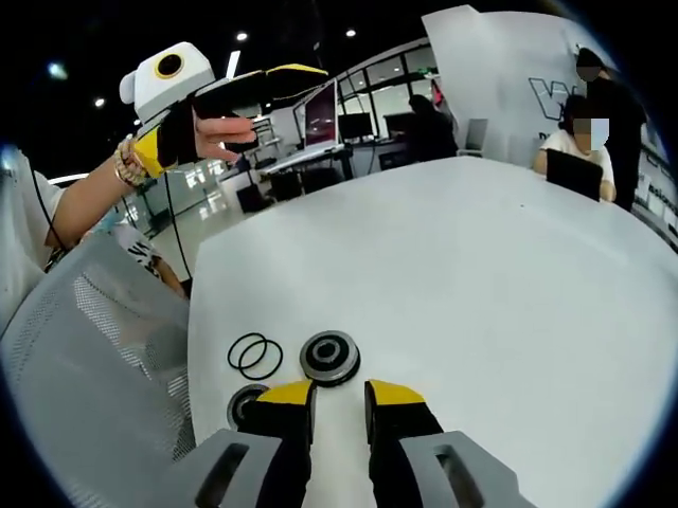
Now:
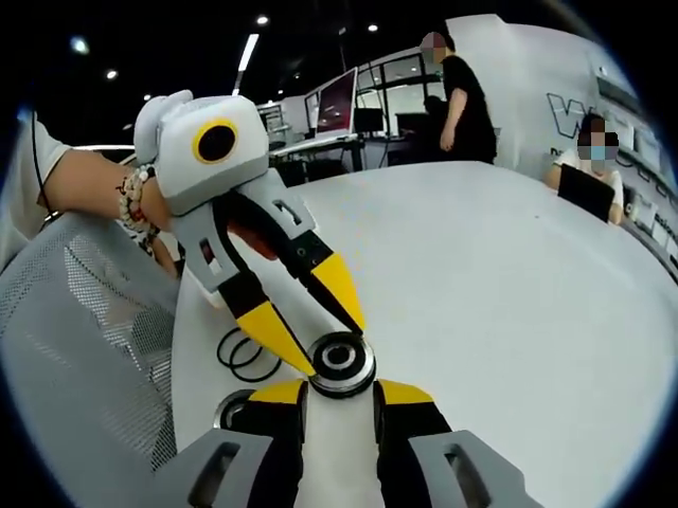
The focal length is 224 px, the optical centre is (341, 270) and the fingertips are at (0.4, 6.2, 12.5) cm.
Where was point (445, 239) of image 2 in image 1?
[429, 239]
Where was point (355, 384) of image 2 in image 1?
[341, 374]
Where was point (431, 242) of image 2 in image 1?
[416, 243]
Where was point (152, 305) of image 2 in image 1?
[164, 323]
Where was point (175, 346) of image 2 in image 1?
[190, 354]
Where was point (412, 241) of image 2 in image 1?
[398, 244]
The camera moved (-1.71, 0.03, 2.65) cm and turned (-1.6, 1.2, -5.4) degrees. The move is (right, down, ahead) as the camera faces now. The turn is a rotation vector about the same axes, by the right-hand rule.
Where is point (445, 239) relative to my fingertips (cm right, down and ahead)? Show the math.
Same point in image 1: (429, 239)
Lens distortion: too large to triangulate
Depth by eye: about 26.0 cm
Right of the camera: about 13.2 cm
Down from the camera: about -3.9 cm
Offset = (right, down, depth) - fingertips = (13.2, -3.9, 26.0) - (0.4, 6.2, 12.5) = (12.8, -10.1, 13.5) cm
Would closing now pinch that exact spot? no
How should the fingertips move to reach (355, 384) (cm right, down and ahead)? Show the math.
Same point in image 1: (341, 374)
Lens distortion: too large to triangulate
Depth by eye: about 11.2 cm
Right of the camera: about 0.8 cm
Down from the camera: about 6.3 cm
Offset = (right, down, depth) - fingertips = (0.8, 6.3, 11.2) - (0.4, 6.2, 12.5) = (0.4, 0.1, -1.3) cm
Would closing now pinch that exact spot? yes
